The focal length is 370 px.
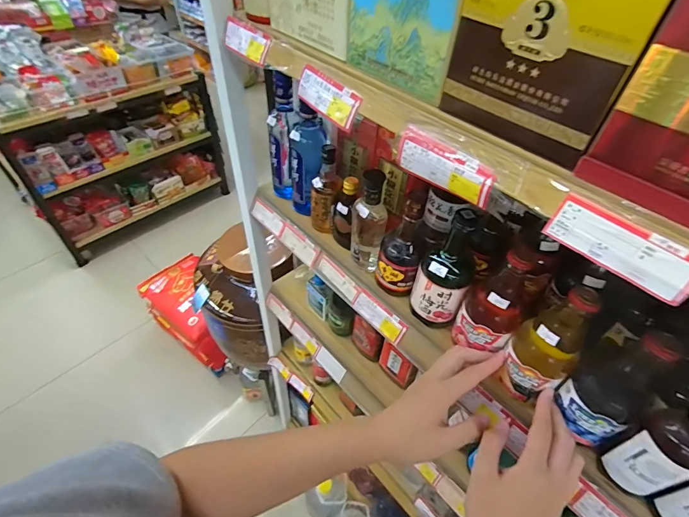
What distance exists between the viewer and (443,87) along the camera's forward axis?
309 mm

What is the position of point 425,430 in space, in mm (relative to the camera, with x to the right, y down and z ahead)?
(89, 186, 408)

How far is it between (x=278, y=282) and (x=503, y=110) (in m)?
0.734

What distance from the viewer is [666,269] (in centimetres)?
22.7

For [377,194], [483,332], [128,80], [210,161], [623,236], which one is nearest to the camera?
[623,236]

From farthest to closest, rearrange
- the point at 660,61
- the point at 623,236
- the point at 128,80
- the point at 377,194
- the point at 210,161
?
1. the point at 210,161
2. the point at 128,80
3. the point at 377,194
4. the point at 623,236
5. the point at 660,61

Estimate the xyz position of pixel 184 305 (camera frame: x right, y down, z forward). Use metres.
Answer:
(-0.678, 0.192, 1.599)

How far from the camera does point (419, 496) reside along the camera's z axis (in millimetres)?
891

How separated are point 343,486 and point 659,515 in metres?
1.047

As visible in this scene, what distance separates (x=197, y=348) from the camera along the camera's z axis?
1572mm

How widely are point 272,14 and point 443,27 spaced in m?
0.261

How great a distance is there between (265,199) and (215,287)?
537mm

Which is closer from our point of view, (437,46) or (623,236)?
(623,236)

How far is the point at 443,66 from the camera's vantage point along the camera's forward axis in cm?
30.0

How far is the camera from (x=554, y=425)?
39.2cm

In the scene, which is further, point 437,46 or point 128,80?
point 128,80

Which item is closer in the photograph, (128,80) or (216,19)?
(216,19)

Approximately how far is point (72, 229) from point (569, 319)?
2.415m

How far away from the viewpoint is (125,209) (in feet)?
7.200

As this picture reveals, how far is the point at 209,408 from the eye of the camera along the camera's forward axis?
1.784 metres

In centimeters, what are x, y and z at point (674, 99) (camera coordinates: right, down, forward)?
(19.2, -9.3, 19.9)

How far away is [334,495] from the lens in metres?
1.240

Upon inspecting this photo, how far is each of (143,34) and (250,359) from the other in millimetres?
2226
